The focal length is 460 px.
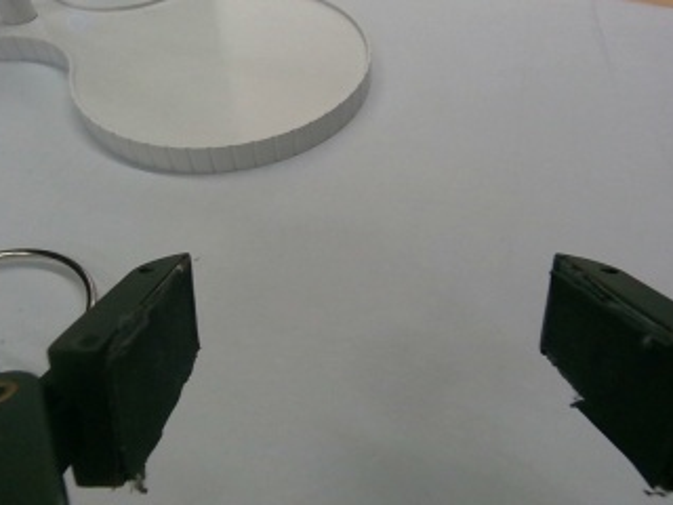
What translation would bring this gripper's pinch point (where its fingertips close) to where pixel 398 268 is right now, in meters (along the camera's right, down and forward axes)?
(0.018, 0.000, 0.076)

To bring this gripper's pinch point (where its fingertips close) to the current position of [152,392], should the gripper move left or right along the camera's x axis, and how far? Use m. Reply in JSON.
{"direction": "left", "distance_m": 0.039}

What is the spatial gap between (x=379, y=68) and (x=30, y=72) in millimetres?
211

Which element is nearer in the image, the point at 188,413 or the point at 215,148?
the point at 188,413

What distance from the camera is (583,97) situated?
256 millimetres

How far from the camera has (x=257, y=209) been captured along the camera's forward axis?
0.679 feet

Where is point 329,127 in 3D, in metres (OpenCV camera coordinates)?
(-0.004, -0.064, 0.232)

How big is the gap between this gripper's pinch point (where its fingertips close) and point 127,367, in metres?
0.059

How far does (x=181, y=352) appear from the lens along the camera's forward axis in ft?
0.294

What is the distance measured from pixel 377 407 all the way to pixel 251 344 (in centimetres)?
5.1

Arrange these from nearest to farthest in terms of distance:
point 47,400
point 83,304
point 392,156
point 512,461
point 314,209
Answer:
1. point 47,400
2. point 512,461
3. point 83,304
4. point 314,209
5. point 392,156

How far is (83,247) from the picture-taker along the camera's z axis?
0.637ft

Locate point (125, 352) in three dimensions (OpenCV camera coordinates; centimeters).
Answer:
(-3.2, 1.5, 6.8)

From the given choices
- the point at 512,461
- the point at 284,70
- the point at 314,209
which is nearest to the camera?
the point at 512,461

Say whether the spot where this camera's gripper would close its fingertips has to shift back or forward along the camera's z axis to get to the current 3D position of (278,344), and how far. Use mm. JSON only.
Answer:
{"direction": "forward", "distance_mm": 56}

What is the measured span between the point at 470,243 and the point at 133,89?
0.625 ft

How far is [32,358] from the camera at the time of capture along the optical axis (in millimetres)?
164

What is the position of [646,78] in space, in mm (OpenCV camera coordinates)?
(181, -101, 268)

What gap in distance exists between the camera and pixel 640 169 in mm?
223

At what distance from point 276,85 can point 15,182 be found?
0.451 feet

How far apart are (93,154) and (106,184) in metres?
0.025

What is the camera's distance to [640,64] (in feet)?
0.905

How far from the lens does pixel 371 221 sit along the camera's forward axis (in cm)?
20.3

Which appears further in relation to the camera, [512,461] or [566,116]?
[566,116]

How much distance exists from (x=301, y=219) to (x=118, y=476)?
0.144 m

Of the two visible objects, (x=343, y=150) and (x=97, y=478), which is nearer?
(x=97, y=478)

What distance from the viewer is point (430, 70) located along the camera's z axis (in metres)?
0.271
